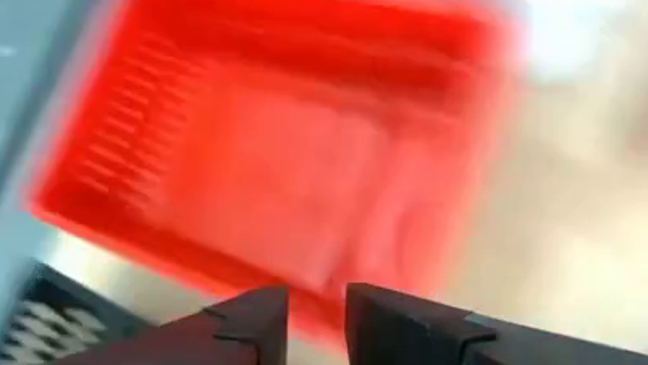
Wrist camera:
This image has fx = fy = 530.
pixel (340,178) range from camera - 16.6 inches
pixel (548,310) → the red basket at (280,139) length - 9.4 inches
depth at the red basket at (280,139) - 17.6 inches
